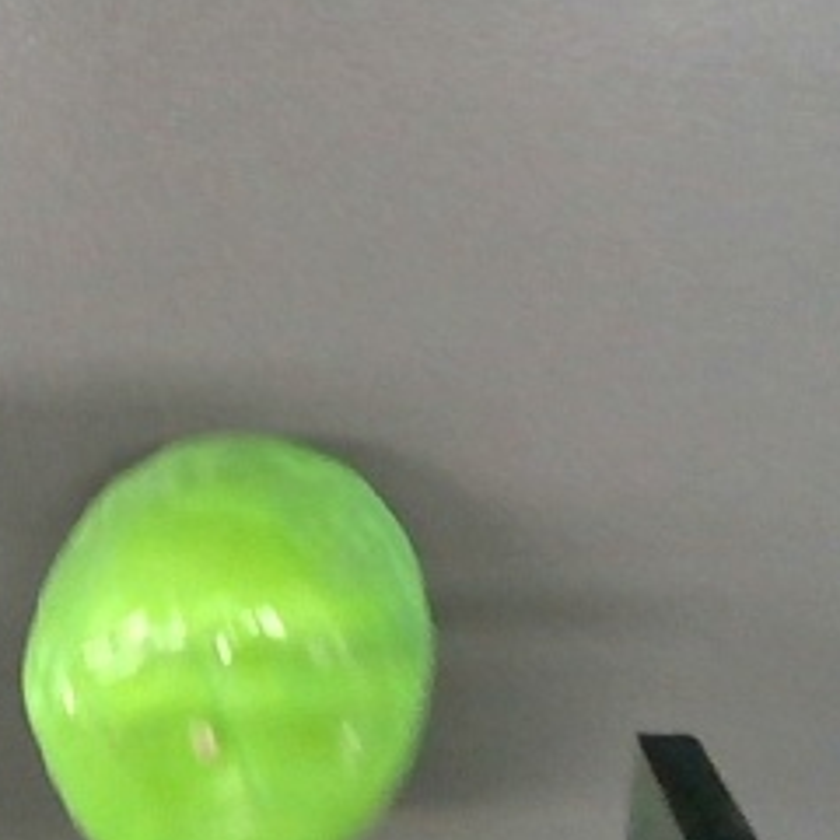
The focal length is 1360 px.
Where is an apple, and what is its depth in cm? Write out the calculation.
Position in the image: (232, 666)
Opposite edges: (22, 665), (435, 665)
Size in the image = 435 - 22 = 413 px
Real size: about 6.5 cm
Depth = focal length * real size / size in the image = 1360 * 6.5 / 413 = 21.4 cm
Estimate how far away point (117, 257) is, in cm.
27.5
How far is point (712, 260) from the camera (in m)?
0.265
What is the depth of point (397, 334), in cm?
27.2
